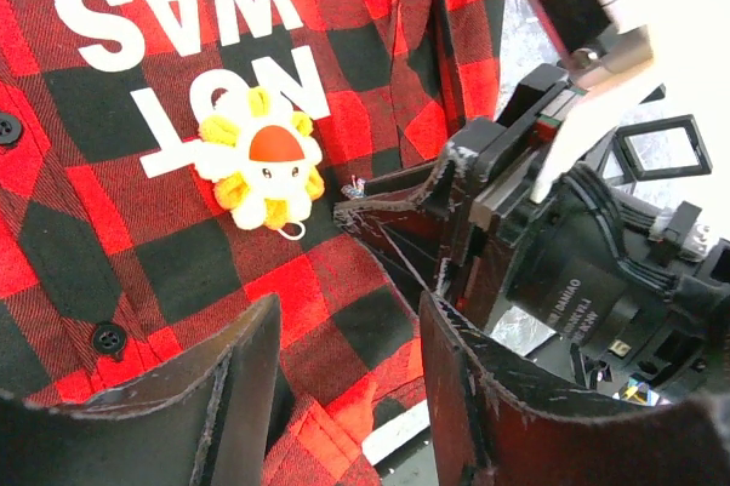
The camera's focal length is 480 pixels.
[request] Tell me if the fingertips are on the left or right side of the black button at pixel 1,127 as seen in the image.
[reply] Right.
[request] In the image, should the black button move up or down to reach the garment at pixel 93,227?
[reply] Down.
[request] To bring the garment at pixel 93,227 into line with the stationary gripper, toward which side of the picture should it be moved?
[reply] Right.
